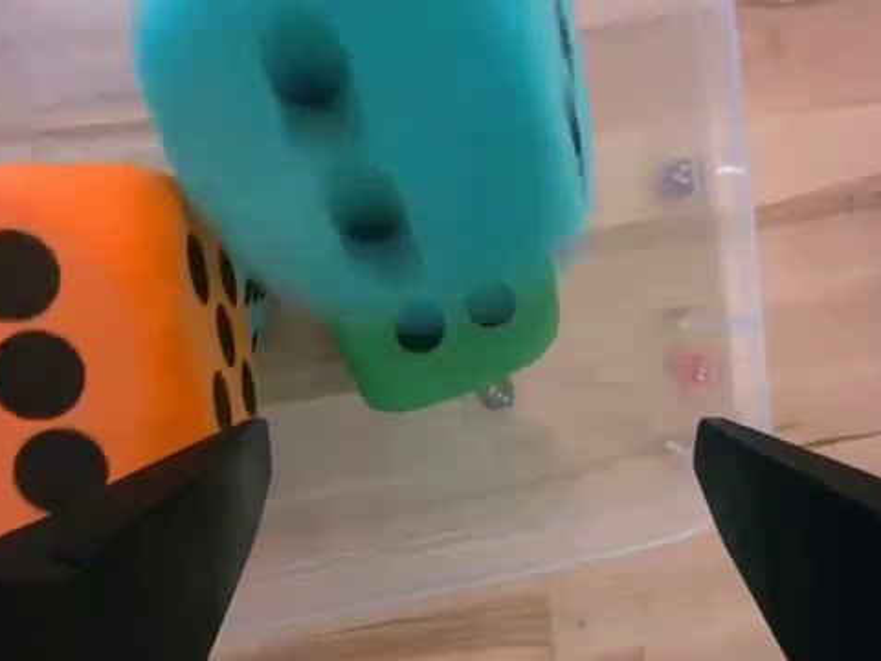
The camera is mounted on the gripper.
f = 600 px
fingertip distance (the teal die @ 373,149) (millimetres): 55
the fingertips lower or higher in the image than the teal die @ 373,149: lower
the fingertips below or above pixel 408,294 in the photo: below
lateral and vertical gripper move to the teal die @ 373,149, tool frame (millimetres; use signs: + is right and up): [-20, 51]
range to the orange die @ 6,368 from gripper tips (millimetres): 90
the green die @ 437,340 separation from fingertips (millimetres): 95
